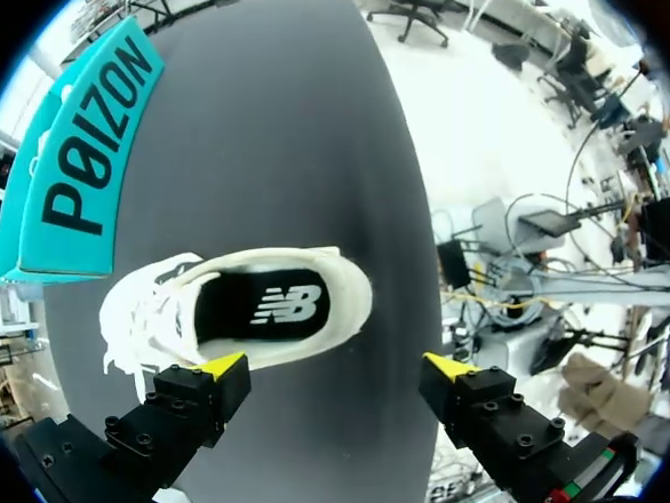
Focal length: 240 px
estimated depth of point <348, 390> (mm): 218
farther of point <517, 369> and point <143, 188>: point <517, 369>
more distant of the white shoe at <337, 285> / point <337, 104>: point <337, 104>
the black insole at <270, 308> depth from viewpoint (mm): 186
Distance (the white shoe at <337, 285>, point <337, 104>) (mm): 238
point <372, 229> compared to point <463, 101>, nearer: point <372, 229>
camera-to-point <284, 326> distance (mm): 182
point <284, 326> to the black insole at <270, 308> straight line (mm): 19
